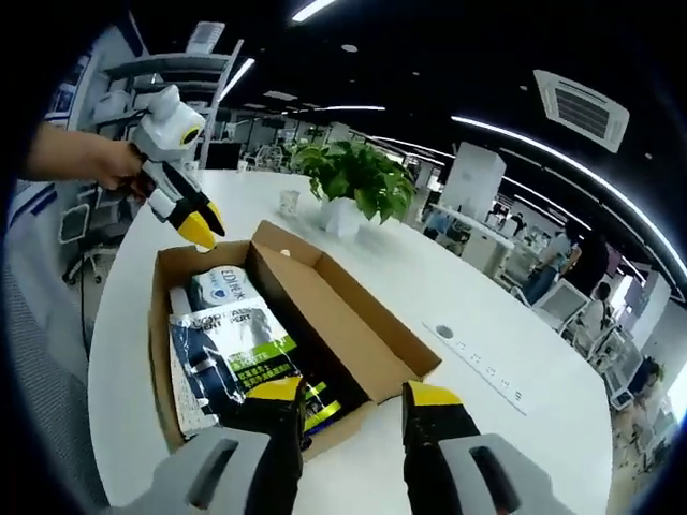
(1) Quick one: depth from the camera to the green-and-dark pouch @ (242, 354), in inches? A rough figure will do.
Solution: 7 inches
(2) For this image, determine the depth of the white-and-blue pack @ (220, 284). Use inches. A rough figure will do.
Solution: 10 inches
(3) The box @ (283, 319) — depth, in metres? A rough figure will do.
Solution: 0.25 metres
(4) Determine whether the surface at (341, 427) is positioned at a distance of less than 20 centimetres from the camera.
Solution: yes
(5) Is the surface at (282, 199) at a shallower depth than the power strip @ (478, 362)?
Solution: no
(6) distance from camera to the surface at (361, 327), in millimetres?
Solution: 327 millimetres
